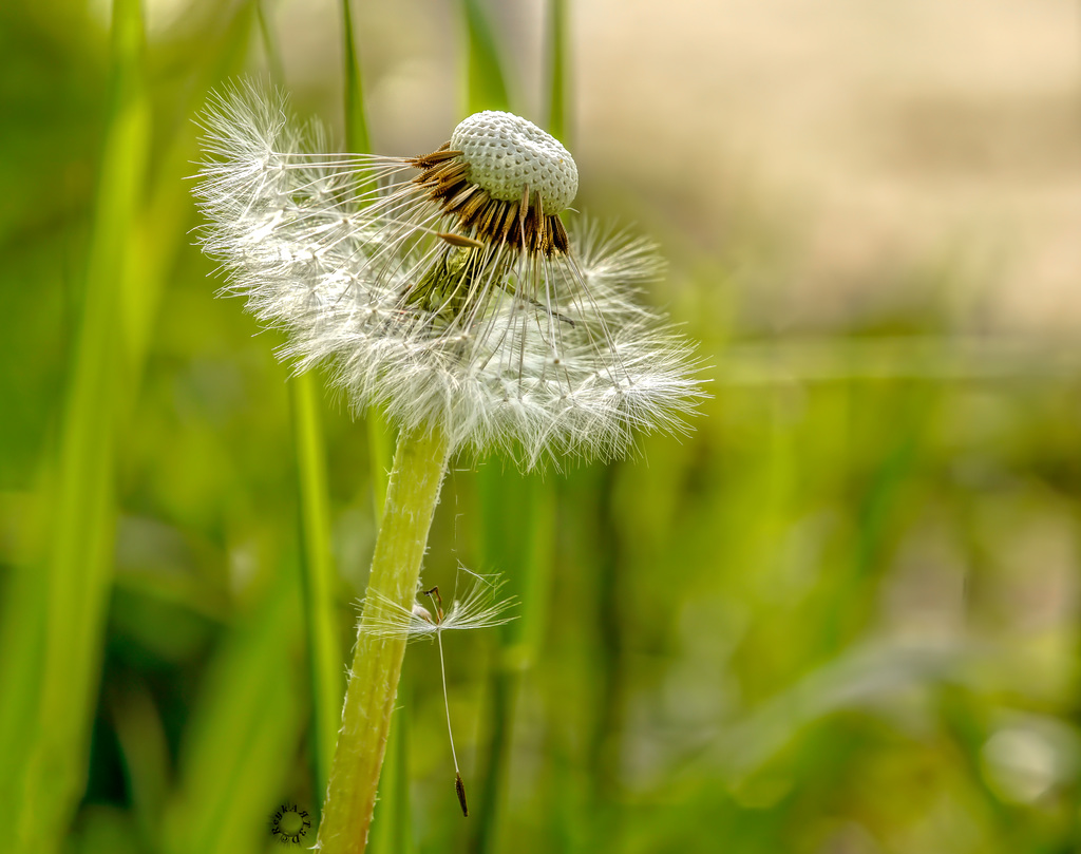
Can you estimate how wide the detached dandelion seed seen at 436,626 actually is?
~1.1 centimeters
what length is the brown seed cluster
~1.2 centimeters
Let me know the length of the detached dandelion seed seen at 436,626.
~1.7 centimeters
